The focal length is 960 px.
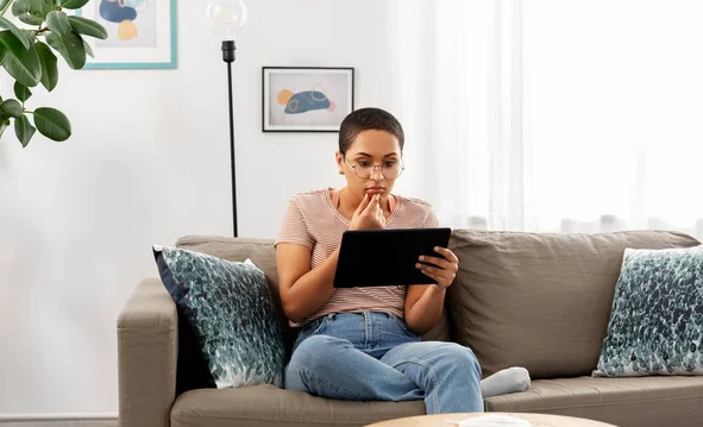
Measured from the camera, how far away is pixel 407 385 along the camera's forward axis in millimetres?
2273

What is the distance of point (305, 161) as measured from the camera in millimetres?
3637

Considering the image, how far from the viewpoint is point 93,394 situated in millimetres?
3592

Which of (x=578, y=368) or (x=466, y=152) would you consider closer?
(x=578, y=368)

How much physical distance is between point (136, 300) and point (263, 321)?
1.14 feet

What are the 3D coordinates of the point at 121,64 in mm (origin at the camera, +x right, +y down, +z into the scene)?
(-851, -551, 3560)

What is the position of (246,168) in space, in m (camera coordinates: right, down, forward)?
(-0.40, -0.17, 3.63)

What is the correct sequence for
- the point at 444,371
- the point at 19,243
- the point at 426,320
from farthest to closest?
the point at 19,243
the point at 426,320
the point at 444,371

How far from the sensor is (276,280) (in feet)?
9.14

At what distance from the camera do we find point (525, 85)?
142 inches

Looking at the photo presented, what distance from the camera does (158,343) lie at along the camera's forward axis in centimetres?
221

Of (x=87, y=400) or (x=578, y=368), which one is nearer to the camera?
(x=578, y=368)

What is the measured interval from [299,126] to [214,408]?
1.59 meters

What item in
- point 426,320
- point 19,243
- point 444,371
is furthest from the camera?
point 19,243

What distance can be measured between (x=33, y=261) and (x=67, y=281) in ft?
0.47

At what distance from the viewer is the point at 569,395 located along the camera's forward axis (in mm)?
2436

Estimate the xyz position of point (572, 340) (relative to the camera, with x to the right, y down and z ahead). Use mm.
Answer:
(642, 369, 2784)

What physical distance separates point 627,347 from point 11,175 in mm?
2274

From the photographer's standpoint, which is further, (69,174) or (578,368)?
(69,174)

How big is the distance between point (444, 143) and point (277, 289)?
1.12 m

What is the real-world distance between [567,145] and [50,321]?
2.05 meters

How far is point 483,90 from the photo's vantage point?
362cm

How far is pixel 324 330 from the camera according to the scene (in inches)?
98.5
